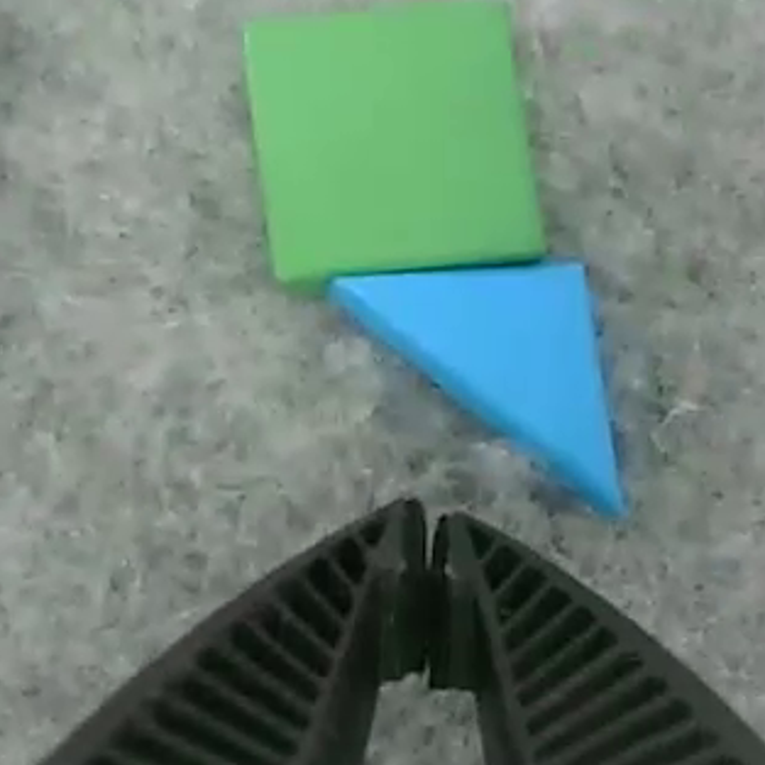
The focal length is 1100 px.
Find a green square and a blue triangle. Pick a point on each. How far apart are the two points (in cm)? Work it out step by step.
Green square: at (397, 138), depth ≈ 14.5 cm
Blue triangle: at (492, 367), depth ≈ 14.4 cm
Gap in the image plane ≈ 3.3 cm
Depth gap = 14.5 - 14.4 = 0.1 cm
Total distance = √(gap in the image plane² + depth gap²) = √(3.3² + 0.1²) = 3.3 cm
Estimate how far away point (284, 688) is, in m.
0.097
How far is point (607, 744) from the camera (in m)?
0.092
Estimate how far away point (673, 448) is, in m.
0.160
